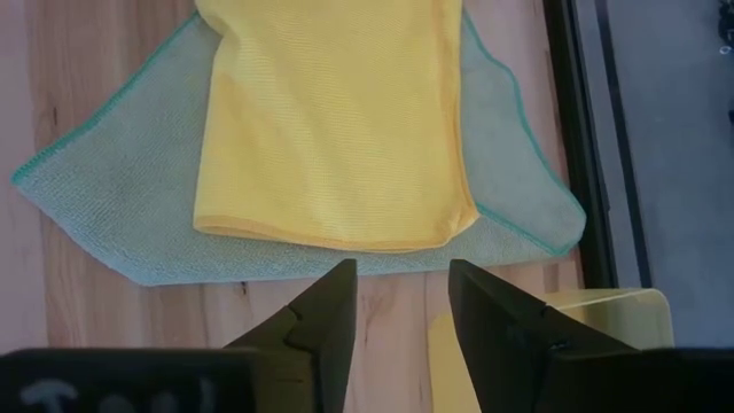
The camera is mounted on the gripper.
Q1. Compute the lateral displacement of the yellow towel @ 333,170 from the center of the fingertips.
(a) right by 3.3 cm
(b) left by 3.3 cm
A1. (b)

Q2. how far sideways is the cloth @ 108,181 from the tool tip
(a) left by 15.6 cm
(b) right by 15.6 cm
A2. (a)

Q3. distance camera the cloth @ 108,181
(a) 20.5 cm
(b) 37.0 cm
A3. (a)

